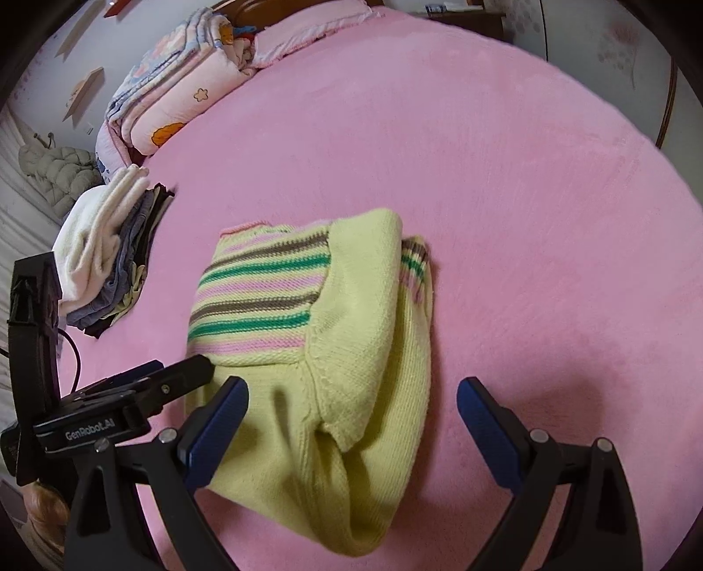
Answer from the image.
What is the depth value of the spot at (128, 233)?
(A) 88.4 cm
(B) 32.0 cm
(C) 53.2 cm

B

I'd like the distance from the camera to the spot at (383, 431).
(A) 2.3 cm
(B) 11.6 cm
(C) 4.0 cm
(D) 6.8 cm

B

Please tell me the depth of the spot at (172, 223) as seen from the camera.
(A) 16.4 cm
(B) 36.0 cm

B

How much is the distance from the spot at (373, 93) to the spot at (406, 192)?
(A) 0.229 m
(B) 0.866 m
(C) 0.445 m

A

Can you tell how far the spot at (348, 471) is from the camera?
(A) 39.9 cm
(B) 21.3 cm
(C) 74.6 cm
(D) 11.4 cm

D

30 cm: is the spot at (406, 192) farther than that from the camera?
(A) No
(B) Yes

A

